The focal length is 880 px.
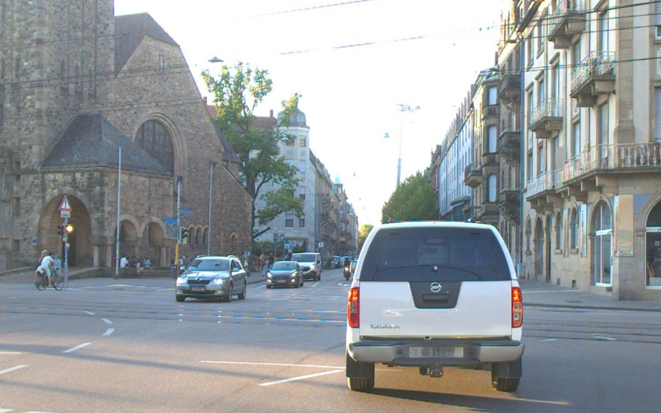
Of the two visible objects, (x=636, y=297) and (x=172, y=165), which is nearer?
(x=636, y=297)

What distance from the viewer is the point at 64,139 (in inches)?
2456

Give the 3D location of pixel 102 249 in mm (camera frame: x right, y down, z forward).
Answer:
(-14529, 2652, 58165)

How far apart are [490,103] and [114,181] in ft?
93.5

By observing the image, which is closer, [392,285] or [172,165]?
[392,285]

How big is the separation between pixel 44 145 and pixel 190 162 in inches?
715

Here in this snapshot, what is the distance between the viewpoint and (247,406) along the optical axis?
29.6ft

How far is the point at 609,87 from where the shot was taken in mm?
33668

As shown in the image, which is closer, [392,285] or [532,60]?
[392,285]

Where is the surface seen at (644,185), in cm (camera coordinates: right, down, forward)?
(1170, -78, 3214)

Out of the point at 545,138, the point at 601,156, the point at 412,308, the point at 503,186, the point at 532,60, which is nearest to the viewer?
the point at 412,308

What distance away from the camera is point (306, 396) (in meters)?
9.45

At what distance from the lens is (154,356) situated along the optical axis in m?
13.5

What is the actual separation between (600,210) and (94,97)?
135ft

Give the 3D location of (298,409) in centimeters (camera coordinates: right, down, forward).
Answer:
(-32, 190, 866)

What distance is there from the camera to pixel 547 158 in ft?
155

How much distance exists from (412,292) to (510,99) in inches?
1973

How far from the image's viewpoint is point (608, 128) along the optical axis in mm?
34450

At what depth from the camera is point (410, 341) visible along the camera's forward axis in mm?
8272

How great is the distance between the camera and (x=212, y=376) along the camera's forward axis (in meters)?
11.1

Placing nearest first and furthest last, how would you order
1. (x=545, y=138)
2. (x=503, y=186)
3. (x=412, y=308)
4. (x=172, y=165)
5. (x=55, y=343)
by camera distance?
(x=412, y=308), (x=55, y=343), (x=545, y=138), (x=503, y=186), (x=172, y=165)

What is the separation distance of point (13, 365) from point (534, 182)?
37123 millimetres

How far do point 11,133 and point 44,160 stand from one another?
311cm
